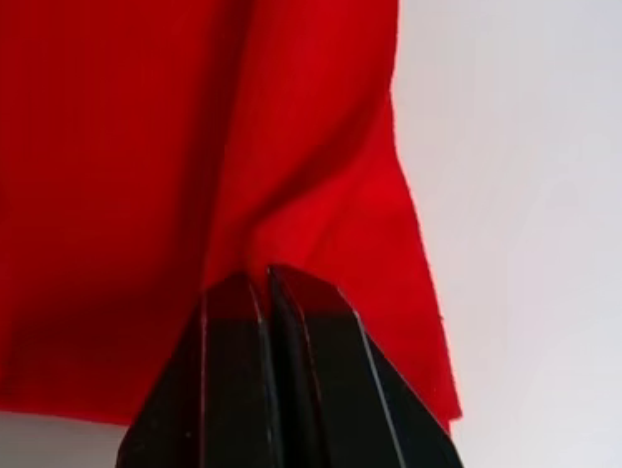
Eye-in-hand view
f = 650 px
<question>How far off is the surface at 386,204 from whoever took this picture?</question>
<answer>about 12.8 cm</answer>
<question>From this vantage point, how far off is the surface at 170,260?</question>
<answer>about 10.3 cm</answer>
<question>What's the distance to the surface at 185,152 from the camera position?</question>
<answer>about 11.0 cm</answer>
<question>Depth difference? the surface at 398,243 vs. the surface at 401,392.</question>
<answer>about 5.8 cm</answer>
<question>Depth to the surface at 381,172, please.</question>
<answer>about 12.8 cm</answer>
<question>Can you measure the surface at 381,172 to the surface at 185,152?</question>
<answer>about 3.9 cm</answer>
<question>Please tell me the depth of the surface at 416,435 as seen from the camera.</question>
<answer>about 6.5 cm</answer>
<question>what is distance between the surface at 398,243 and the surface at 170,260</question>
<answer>about 4.5 cm</answer>
